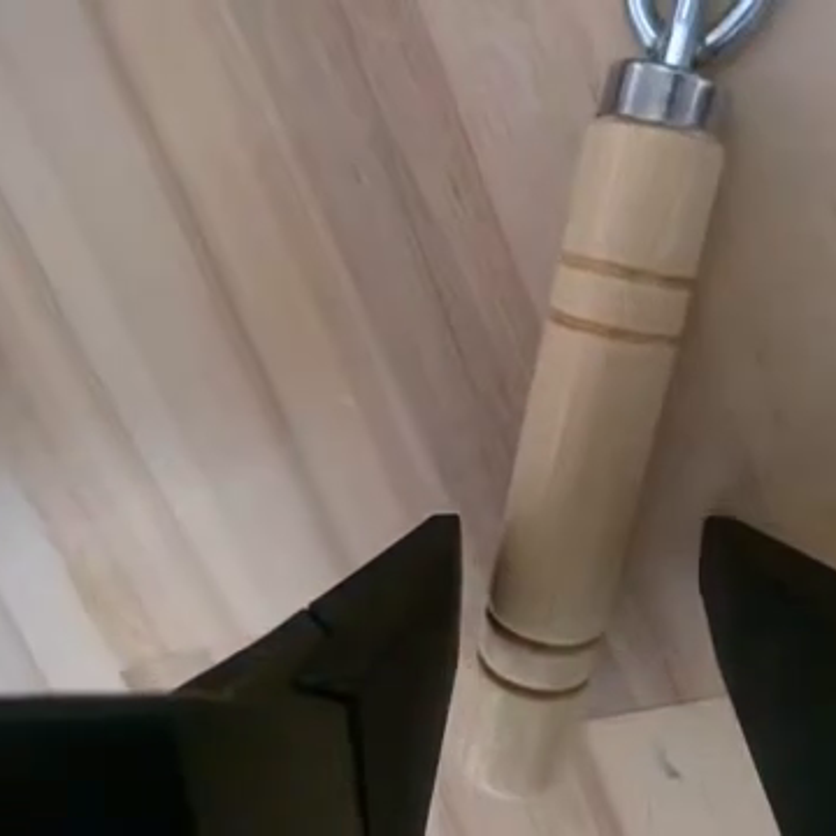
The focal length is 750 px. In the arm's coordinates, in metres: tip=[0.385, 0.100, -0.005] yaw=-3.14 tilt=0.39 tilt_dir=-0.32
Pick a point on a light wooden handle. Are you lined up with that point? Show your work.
Light wooden handle: pixel (649, 166)
Going straight down, the gripper lands at: (589, 556)
Error right in the image ≈ 0.009 m
Error up in the image ≈ 0.053 m
Image right, in the arm's axes = (cos(yaw), sin(yaw)) = (cos(-3.14), sin(-3.14)) = (-1.000, -0.002)
Image up, in the arm's axes = (-sin(yaw), cos(yaw)) = (0.002, -1.000)
Move = error right × image right + error up × image up = 0.009 × (-1.000, -0.002) + 0.053 × (0.002, -1.000) = (-0.009, -0.053) m
Target = tip + move = (0.385, 0.100) + (-0.009, -0.053) = (0.376, 0.047) m
Length of the move = √((-0.009)² + (-0.053)²) = 0.054 m
Lined up (within 0.02 m)? 0.054 ≥ 0.02, so no
